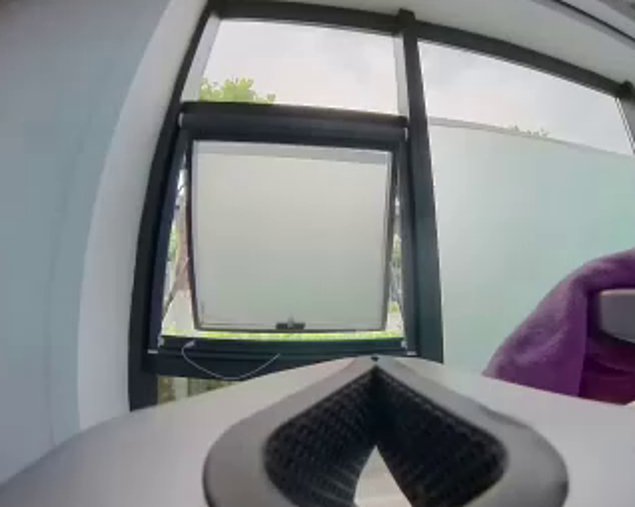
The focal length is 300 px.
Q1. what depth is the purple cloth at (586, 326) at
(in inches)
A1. 5.0in

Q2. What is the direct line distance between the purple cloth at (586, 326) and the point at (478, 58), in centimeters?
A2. 159.6cm

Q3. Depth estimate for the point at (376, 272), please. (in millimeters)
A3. 1199mm

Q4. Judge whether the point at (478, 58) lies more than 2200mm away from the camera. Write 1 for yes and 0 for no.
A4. 0

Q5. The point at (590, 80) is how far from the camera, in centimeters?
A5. 118.3cm

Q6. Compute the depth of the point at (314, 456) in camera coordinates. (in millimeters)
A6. 81mm

